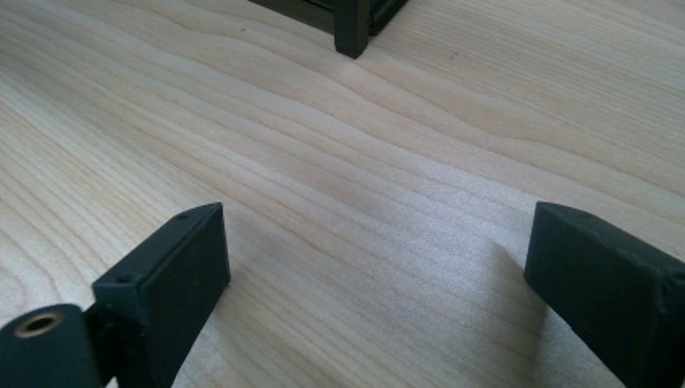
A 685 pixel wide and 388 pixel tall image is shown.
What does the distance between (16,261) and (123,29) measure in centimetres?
10.4

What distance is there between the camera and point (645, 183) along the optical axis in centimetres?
11.2

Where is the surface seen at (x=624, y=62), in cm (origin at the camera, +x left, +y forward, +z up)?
(-11.3, 13.8, 5.3)

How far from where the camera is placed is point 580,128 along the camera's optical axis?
123 mm

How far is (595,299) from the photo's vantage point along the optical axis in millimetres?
67

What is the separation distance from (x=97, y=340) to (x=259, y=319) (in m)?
0.045

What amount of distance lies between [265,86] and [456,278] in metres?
0.096

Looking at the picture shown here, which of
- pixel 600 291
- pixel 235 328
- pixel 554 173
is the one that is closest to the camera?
pixel 600 291

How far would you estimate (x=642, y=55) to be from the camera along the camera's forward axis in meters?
0.140

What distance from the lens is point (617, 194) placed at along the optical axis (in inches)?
4.34

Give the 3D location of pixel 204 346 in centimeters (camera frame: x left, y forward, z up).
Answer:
(3.5, 9.1, -3.9)

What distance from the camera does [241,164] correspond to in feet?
0.385

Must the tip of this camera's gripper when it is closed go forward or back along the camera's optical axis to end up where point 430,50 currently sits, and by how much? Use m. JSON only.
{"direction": "forward", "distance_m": 0.030}

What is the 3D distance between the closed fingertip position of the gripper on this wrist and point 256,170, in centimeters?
4.1

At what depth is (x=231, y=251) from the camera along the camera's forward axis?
4.07 inches

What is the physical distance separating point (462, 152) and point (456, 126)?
0.44 inches

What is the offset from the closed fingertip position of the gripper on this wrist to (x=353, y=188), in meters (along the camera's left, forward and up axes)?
(0.005, 0.000, 0.010)

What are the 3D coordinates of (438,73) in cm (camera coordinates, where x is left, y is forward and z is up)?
(-3.8, 13.6, 4.7)

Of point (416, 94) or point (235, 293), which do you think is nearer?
point (235, 293)

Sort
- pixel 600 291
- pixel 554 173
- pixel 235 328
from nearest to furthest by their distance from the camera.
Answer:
pixel 600 291
pixel 235 328
pixel 554 173

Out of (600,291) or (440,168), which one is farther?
(440,168)

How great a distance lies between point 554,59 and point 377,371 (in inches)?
5.34

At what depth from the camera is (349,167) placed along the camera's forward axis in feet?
0.381

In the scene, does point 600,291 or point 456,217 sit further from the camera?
point 456,217

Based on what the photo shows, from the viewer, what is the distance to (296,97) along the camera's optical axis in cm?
13.1

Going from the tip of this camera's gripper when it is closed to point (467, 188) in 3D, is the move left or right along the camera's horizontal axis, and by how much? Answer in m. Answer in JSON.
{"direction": "right", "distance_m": 0.031}

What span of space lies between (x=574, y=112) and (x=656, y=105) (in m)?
0.031
